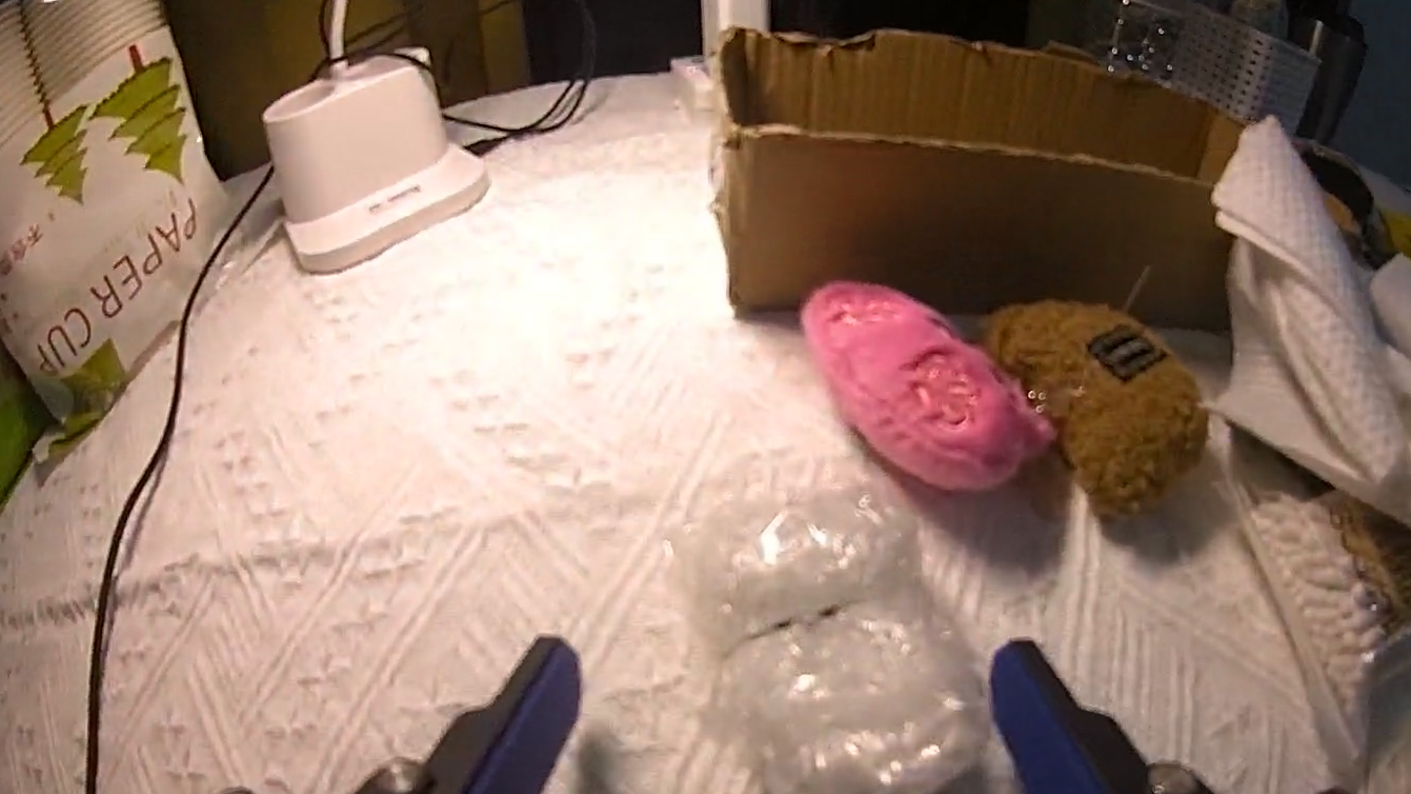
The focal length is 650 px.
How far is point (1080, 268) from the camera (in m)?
0.195
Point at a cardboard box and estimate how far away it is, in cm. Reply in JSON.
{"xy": [974, 222], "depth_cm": 17.9}
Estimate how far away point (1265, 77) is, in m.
0.307
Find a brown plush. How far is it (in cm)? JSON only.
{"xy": [1109, 404], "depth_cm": 15.3}
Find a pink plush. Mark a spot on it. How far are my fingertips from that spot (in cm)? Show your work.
Where the fingertips would meet: pixel (778, 650), depth ~ 13.1 cm
Pink plush: pixel (915, 396), depth ~ 14.8 cm
Ahead = object depth - fingertip depth = 14.8 - 13.1 = 1.7 cm
Right of the fingertips ~ 3.2 cm
Down from the fingertips ~ -5.5 cm
Straight-line distance = sqrt(ahead**2 + right**2 + down**2) = sqrt(1.7**2 + 3.2**2 + (-5.5)**2) = 6.6 cm
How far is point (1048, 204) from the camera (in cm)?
17.1
